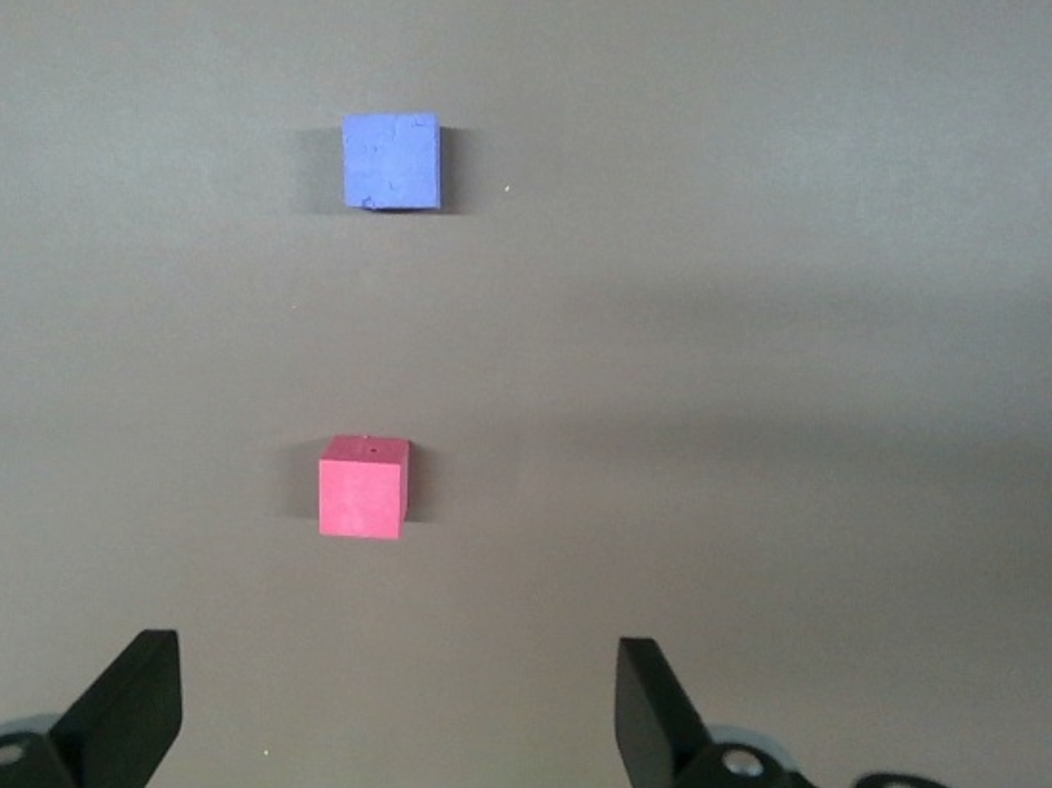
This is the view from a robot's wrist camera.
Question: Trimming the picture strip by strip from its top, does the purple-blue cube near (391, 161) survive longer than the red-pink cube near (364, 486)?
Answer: No.

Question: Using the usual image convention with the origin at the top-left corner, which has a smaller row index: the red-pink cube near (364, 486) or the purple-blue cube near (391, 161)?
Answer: The purple-blue cube.

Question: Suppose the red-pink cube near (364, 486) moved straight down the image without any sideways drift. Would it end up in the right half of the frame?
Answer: No.

